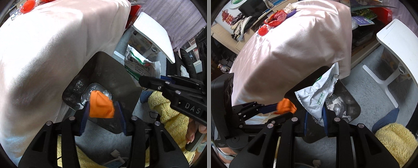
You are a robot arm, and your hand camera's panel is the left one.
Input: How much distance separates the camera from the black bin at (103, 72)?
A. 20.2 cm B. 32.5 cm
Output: B
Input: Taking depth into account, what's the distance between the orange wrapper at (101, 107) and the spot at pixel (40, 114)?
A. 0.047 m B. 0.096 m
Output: B
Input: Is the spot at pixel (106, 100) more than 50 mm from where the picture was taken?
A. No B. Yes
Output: B
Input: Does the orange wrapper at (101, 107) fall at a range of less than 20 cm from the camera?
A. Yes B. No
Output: A
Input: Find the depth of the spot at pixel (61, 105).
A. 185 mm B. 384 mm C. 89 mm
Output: A
